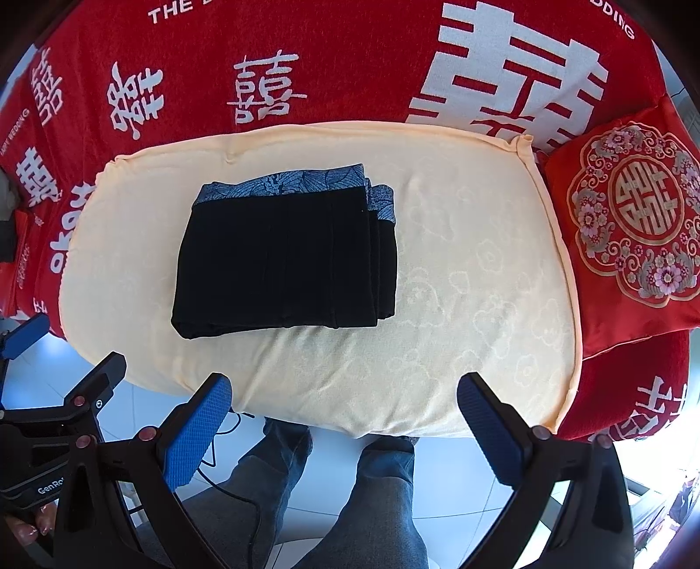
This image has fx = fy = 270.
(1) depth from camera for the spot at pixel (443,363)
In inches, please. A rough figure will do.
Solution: 13in
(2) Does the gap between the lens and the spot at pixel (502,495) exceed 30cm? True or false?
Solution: True
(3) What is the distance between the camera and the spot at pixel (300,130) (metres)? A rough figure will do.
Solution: 0.41m
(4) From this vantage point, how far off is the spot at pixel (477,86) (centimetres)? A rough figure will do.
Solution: 30cm
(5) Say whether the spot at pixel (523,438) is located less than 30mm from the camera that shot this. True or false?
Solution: False
